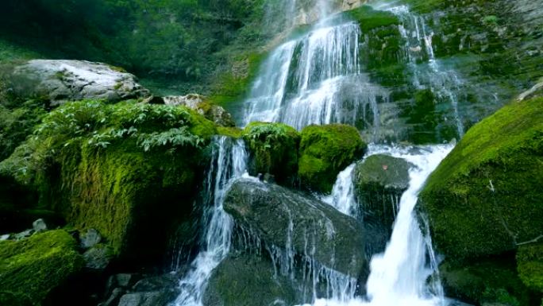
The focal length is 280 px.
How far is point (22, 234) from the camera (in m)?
4.230
